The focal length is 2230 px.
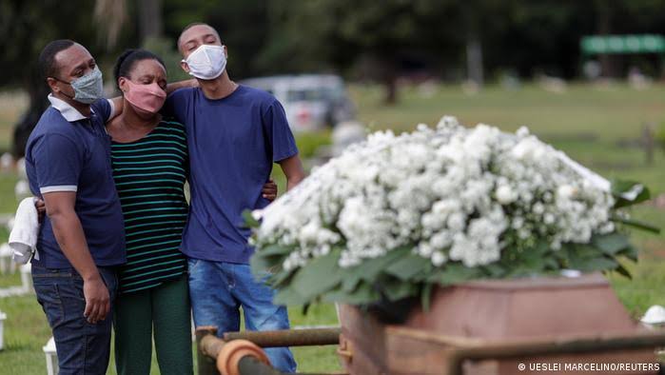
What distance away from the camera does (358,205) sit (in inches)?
247

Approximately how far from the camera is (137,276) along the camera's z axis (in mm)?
9588

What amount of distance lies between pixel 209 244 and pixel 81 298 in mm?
781

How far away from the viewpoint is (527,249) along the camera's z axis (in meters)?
6.30

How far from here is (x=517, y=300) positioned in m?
5.94

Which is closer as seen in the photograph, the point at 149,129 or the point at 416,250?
the point at 416,250

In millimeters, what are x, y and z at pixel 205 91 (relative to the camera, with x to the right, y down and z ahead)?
(-557, -421, 9833)

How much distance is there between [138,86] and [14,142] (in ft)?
123

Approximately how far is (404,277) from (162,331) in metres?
3.79

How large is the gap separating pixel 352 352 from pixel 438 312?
1084 mm

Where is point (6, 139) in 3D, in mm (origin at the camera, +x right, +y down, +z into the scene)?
(-9862, -1452, 67469)

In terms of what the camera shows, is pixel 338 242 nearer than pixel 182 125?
Yes

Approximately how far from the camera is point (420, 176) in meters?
6.33

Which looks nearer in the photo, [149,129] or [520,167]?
[520,167]

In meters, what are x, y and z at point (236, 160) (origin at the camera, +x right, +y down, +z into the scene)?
(-0.41, -0.12, 9.62)

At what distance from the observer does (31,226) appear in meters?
9.00

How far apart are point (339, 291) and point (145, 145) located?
3.45 metres

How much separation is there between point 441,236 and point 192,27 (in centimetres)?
434

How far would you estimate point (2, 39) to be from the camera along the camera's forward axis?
48.2 m

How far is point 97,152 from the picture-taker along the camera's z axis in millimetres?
9011

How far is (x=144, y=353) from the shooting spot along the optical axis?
996 centimetres
